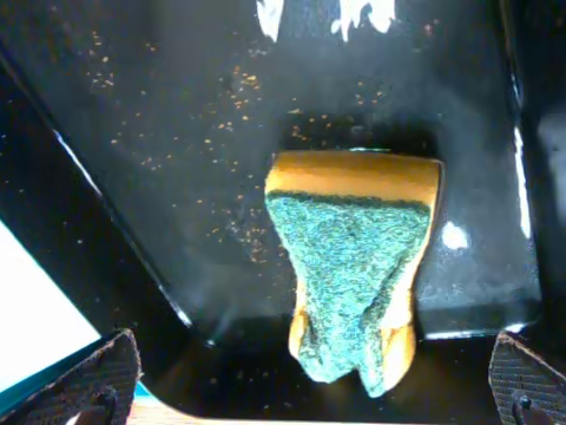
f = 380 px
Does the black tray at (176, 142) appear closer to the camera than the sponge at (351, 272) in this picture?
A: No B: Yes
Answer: A: No
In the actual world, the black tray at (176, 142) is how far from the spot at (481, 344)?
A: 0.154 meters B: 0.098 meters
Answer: A: 0.154 meters
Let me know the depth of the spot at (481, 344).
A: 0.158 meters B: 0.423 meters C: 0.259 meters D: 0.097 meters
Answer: A: 0.158 meters
